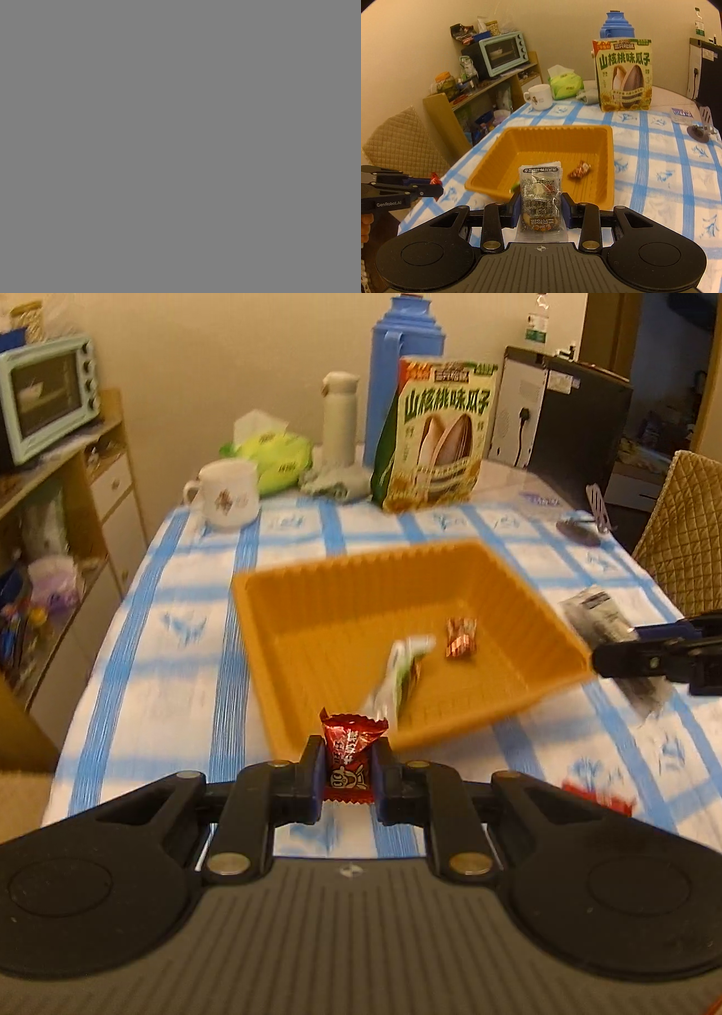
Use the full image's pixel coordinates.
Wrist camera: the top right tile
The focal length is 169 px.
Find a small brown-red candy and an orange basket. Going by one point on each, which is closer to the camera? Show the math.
Small brown-red candy: pixel (579, 171), depth ≈ 34.4 cm
Orange basket: pixel (609, 157), depth ≈ 28.8 cm
Depths: 28.8 < 34.4
Closer: orange basket
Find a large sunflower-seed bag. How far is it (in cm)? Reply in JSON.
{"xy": [623, 76], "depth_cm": 43.8}
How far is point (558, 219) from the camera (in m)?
0.130
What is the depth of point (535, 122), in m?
0.576
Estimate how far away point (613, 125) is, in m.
0.467
